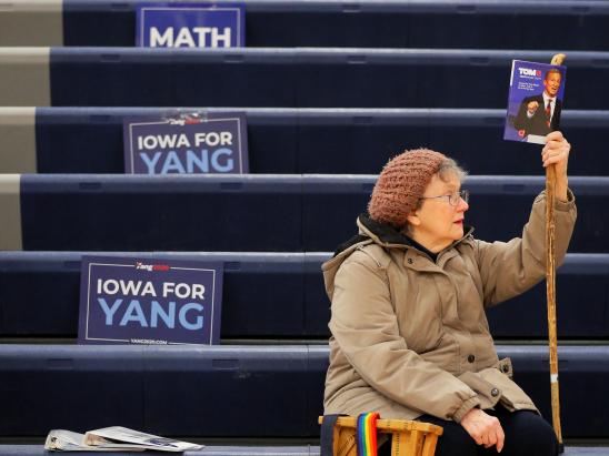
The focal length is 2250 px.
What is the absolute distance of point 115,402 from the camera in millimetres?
5266

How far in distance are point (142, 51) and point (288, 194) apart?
1.18 meters

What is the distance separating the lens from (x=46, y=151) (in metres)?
6.64

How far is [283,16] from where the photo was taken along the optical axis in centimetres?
762

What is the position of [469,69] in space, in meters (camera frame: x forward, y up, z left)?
(7.01, 0.50, -0.51)

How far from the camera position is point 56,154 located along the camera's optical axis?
6.64m

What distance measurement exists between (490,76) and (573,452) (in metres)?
2.42

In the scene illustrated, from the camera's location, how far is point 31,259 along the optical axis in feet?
18.8

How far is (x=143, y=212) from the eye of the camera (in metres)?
6.13

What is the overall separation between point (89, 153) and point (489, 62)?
1297 millimetres

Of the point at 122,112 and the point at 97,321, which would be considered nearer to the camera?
the point at 97,321

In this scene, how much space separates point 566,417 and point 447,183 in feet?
3.30

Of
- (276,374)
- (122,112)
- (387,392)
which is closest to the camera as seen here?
(387,392)

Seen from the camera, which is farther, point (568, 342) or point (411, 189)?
point (568, 342)

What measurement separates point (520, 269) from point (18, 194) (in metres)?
1.83

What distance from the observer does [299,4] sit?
761 cm

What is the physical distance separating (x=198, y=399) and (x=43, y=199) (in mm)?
1081

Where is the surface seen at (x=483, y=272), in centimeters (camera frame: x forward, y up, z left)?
(480, -9, -38)

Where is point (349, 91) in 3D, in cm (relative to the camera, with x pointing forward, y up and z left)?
(707, 43, -14)

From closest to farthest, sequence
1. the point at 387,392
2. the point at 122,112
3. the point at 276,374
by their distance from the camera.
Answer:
the point at 387,392, the point at 276,374, the point at 122,112

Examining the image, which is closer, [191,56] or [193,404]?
[193,404]

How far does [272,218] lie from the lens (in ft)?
20.1

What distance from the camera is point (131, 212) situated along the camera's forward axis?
613cm
